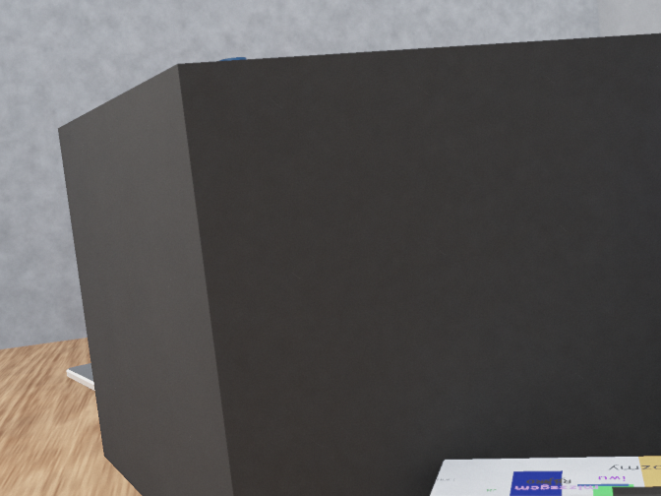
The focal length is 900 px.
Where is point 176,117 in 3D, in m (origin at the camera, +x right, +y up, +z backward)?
(-0.061, 0.052, -0.355)

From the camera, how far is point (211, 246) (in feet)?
1.16

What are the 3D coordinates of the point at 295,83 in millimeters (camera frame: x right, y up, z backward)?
(-14, 68, -368)

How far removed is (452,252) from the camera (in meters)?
0.41

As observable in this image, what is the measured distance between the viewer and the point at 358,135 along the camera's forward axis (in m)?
0.38

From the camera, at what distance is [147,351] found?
0.45 m

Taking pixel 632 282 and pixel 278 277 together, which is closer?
pixel 278 277

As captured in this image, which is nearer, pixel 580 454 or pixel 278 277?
pixel 278 277

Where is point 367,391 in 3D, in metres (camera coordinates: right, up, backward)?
(0.016, -0.062, -0.387)

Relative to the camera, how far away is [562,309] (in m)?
0.43

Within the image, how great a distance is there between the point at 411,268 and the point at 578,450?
0.13m

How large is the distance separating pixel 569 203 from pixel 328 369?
148mm

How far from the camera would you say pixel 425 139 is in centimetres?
39.7

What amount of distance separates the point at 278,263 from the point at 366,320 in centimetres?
4.8

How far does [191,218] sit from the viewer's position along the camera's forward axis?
0.36 m

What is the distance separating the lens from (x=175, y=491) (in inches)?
17.36

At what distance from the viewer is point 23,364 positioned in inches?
38.39

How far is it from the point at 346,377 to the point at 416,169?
0.10 metres

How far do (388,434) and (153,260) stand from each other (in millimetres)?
133

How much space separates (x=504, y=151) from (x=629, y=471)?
149 millimetres
